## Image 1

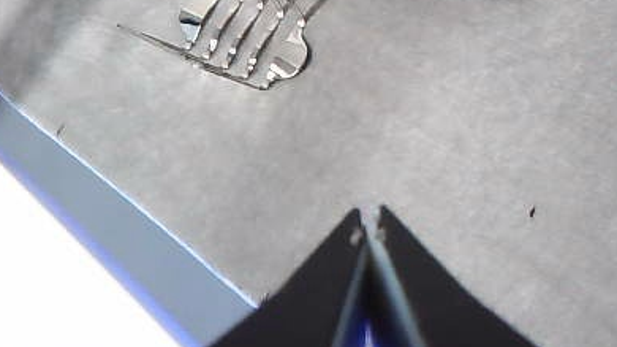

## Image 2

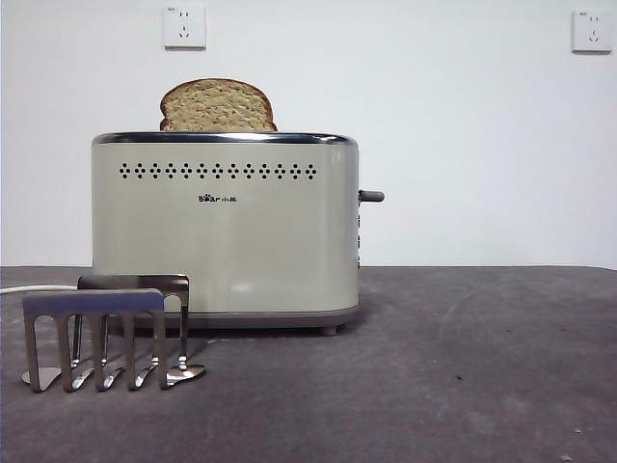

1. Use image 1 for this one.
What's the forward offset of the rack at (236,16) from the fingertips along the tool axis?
Approximately 14.4 inches.
